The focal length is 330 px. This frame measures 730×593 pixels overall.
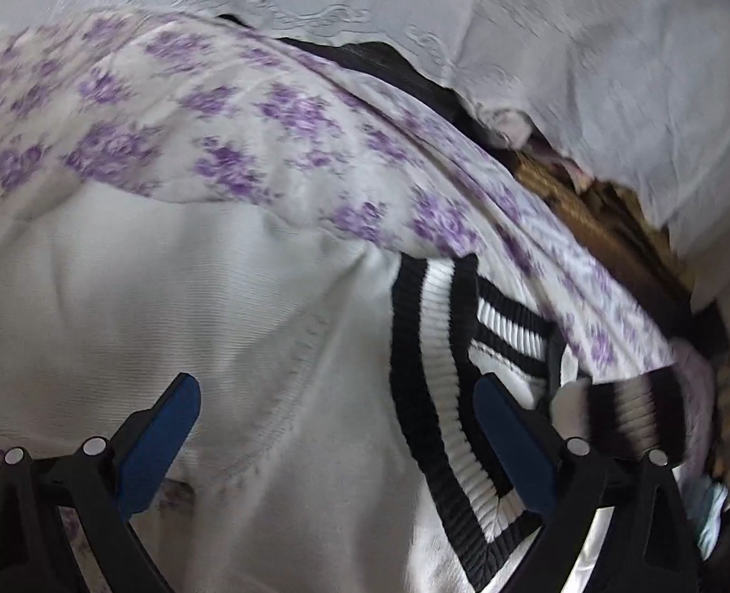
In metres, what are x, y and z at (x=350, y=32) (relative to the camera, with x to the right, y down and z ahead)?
(-0.012, -0.373, 0.358)

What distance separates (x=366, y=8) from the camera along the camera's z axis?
1.069 ft

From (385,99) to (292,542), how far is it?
38.2 cm

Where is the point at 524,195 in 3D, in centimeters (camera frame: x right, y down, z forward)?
(18.5, -11.3, 33.5)

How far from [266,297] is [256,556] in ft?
0.43

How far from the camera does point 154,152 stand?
172 mm

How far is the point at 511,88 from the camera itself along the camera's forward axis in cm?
37.3

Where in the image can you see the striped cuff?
(627, 411)

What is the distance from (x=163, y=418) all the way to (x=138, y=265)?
97 mm

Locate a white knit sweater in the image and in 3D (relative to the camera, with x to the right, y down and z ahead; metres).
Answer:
[233,308], at (-0.066, 0.006, 0.156)

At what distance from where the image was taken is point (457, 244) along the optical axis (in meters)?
0.28

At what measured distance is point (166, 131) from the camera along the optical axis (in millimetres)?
183

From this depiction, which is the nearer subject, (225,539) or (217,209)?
(225,539)

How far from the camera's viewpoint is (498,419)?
0.09m

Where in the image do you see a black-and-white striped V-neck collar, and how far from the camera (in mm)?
(427, 389), 193 mm

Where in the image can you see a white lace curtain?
(503, 11)

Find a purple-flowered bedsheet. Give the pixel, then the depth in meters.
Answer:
[152,146], 0.173 meters

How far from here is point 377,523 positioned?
0.447 feet

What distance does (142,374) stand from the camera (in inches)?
4.69

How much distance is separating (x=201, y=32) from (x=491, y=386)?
41.9 cm

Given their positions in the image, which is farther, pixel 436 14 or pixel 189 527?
pixel 436 14

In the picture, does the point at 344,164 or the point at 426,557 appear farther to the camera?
the point at 344,164
